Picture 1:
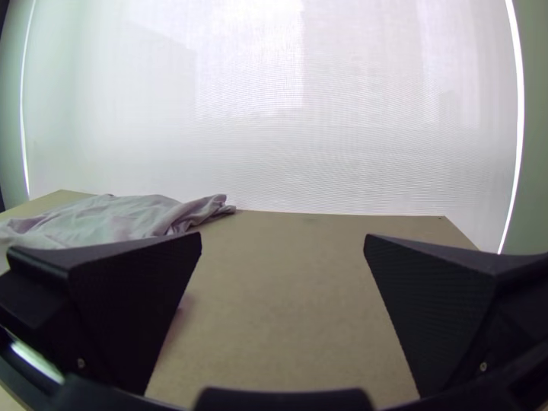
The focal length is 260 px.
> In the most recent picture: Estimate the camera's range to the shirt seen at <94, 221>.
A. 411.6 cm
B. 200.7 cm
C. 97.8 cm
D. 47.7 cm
D
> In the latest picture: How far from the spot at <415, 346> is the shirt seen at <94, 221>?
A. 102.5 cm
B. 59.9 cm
B
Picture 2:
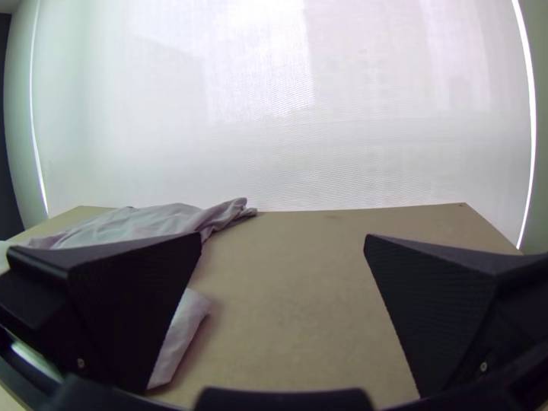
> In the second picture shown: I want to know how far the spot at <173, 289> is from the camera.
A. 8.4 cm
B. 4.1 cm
A
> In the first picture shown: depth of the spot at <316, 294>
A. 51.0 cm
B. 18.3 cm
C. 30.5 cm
C
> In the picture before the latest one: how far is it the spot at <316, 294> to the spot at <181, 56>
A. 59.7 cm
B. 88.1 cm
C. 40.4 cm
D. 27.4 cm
A
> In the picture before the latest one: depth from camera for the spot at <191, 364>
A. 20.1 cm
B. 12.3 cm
A
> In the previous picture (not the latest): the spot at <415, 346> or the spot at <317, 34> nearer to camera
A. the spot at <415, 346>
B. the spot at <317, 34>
A
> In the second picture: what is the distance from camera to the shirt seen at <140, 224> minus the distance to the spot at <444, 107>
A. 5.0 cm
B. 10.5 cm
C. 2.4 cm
B
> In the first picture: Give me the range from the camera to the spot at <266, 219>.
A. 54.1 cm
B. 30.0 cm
A
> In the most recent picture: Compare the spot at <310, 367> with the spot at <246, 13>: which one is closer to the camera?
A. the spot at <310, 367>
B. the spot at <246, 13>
A
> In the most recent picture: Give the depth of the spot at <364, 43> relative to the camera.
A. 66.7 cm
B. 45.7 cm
B
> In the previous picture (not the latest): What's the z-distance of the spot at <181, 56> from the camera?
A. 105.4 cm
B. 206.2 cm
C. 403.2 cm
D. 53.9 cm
D
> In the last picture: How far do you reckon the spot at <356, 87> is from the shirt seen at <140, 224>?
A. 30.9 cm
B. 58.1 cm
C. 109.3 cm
B
